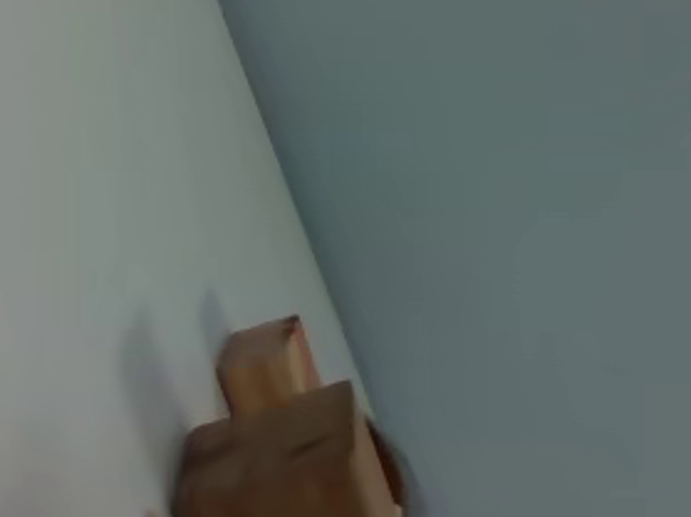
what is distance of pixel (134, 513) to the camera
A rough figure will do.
about 213 mm
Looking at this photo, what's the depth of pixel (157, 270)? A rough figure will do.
about 278 mm
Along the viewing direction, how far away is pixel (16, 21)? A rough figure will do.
about 233 mm
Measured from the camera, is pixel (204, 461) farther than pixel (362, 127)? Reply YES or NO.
NO
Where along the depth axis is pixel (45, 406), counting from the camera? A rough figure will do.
about 189 mm
